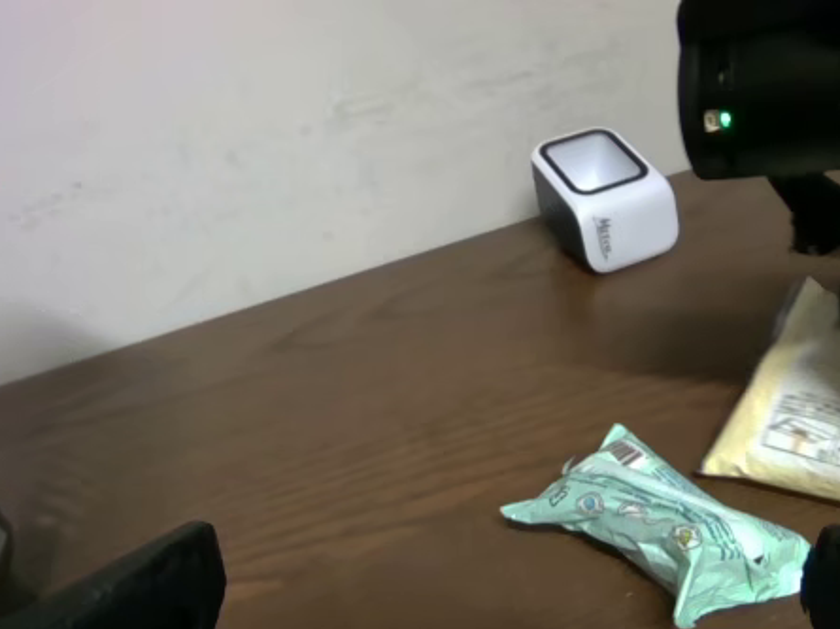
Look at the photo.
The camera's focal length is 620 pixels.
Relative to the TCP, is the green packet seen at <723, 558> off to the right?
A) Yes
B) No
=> A
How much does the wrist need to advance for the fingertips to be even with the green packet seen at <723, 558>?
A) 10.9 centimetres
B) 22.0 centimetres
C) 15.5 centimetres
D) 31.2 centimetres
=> A
